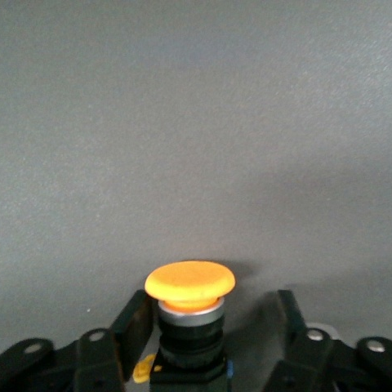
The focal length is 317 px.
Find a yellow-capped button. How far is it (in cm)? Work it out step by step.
Pixel: (189, 282)
Opposite edges: (144, 287), (234, 287)
Apparent size = 234 − 144 = 90 px
Physical size ≈ 3.9 cm
Distance = focal length × physical size ÷ apparent size = 317 × 3.9 ÷ 90 = 13.7 cm
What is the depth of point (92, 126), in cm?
15.6
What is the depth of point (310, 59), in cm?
15.6
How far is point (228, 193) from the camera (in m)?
0.16
